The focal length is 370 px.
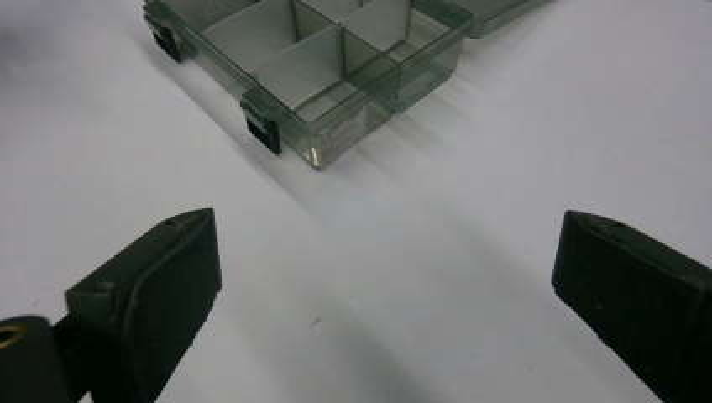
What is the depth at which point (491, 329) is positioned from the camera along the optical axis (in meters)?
0.164

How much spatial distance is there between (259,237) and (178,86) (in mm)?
135

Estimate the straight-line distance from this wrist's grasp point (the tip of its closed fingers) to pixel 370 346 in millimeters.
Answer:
75

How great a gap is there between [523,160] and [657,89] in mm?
119

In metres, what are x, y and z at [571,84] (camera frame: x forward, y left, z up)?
(0.244, -0.146, 0.078)

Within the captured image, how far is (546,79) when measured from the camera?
0.811 ft

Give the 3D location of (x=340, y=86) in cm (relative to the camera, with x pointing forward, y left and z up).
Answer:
(24.2, 1.0, 7.6)

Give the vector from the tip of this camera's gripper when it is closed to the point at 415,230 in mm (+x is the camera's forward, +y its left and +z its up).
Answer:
(77, -22, -9)

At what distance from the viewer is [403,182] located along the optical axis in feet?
0.673

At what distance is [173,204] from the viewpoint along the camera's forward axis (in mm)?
200

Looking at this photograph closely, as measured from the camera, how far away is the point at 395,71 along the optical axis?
19.2 centimetres

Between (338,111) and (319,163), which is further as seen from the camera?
(319,163)

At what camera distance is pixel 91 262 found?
7.20 inches

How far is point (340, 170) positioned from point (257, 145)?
0.054 meters

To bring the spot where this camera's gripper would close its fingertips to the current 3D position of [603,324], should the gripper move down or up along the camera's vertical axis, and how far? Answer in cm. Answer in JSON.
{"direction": "down", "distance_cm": 2.0}

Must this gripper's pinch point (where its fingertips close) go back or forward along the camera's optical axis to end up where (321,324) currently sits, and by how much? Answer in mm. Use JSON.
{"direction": "forward", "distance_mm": 53}

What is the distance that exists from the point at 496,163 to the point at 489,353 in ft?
0.345

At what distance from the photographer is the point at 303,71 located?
0.704ft

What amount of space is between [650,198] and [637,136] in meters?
0.045

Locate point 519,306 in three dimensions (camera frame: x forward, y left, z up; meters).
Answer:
(0.169, -0.076, -0.049)

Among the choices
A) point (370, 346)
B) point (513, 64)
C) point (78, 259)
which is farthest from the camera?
point (513, 64)

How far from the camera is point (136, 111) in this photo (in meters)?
0.238

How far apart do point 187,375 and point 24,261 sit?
11.0 centimetres

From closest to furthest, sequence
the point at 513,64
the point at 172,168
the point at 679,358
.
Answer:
the point at 679,358
the point at 172,168
the point at 513,64

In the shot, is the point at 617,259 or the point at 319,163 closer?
the point at 617,259

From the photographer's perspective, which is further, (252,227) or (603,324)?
(252,227)

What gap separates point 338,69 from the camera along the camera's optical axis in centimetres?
23.5
